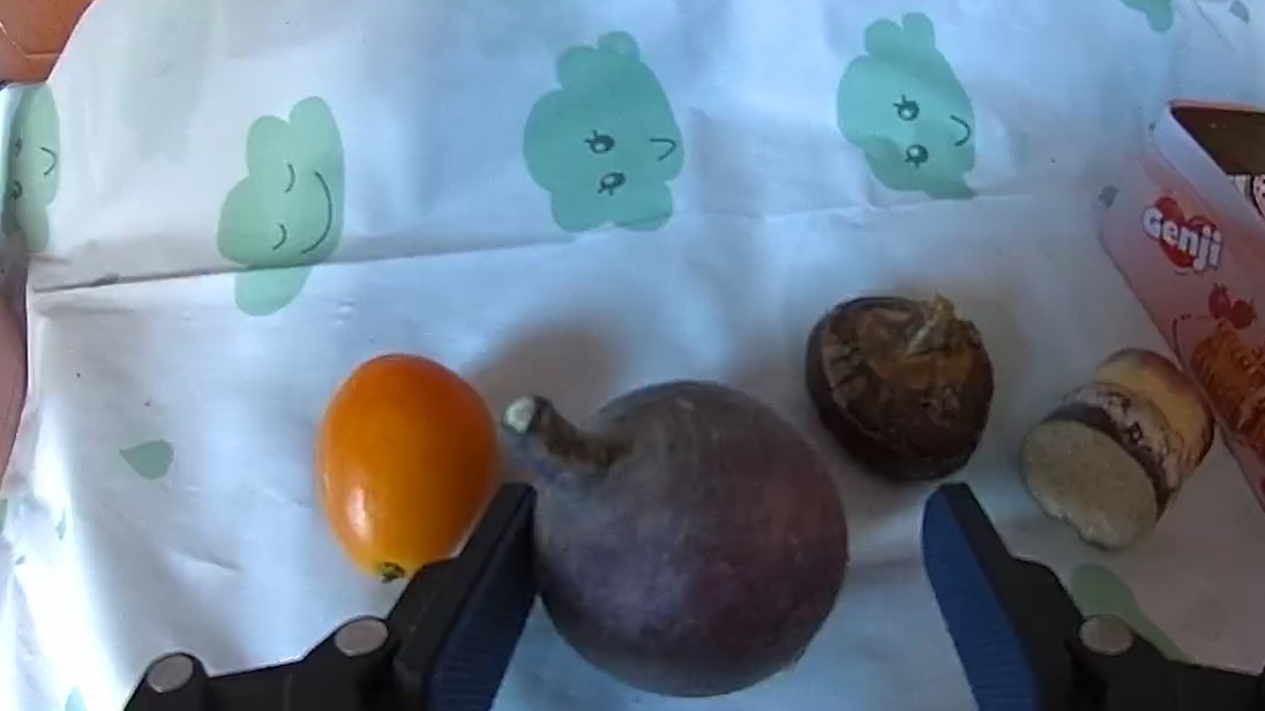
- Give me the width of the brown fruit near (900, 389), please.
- 39 millimetres
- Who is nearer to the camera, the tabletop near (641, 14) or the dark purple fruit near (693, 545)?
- The dark purple fruit
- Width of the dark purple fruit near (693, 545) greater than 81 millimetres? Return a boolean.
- False
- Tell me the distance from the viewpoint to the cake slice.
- 115 millimetres
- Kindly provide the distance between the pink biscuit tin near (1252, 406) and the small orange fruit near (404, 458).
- 188 millimetres
